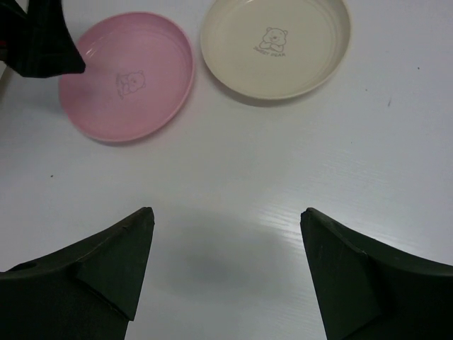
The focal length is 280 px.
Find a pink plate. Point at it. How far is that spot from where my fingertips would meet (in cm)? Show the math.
Where the fingertips would meet: at (226, 214), depth: about 14.9 cm
Pink plate: at (134, 85), depth: about 39.8 cm
Ahead = object depth - fingertip depth = 39.8 - 14.9 = 24.9 cm
Right of the fingertips: about -13.6 cm
Down from the fingertips: about -14.8 cm
Total distance = sqrt(ahead^2 + right^2 + down^2) = sqrt(24.9^2 + (-13.6)^2 + (-14.8)^2) = 32.0 cm
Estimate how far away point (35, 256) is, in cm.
36.1
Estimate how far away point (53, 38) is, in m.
0.273
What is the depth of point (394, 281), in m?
0.066
